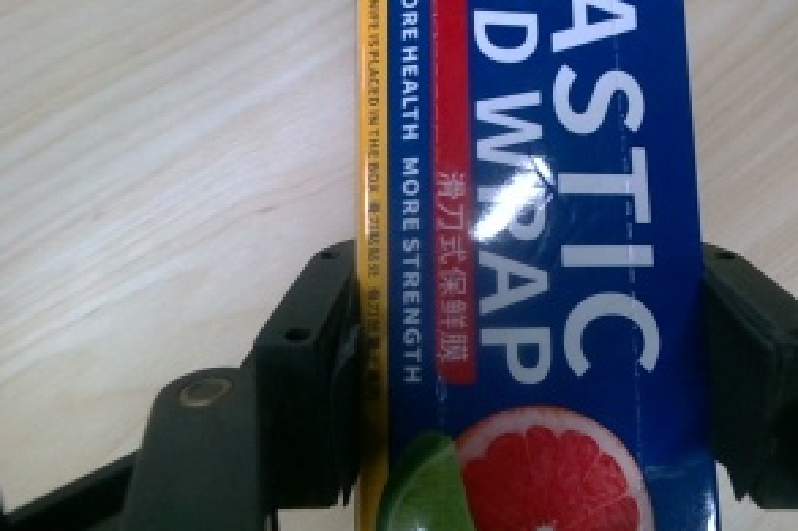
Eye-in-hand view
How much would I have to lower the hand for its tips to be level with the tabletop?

7.0 centimeters

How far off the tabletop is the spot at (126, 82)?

0.0 centimeters

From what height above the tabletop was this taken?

17.9 centimeters

